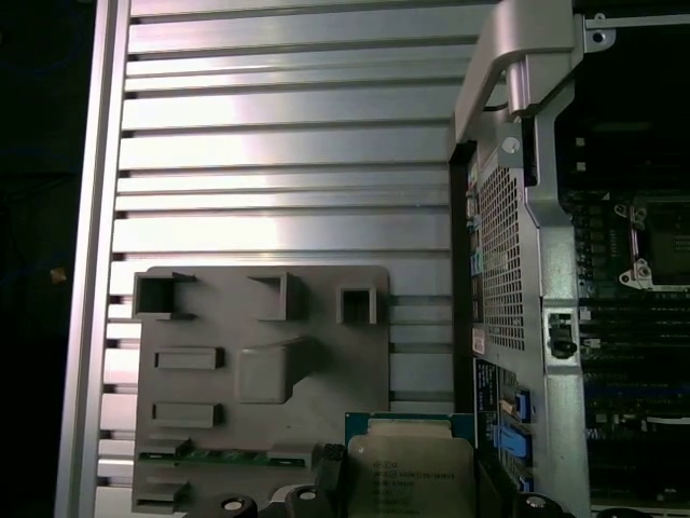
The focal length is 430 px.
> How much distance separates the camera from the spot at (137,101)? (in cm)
40.9 cm
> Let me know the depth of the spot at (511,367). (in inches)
9.2 in
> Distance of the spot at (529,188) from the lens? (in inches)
8.4 in
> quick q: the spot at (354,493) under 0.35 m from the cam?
yes
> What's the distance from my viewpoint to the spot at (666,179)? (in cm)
33.0 cm
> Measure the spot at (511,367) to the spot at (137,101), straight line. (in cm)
40.2 cm
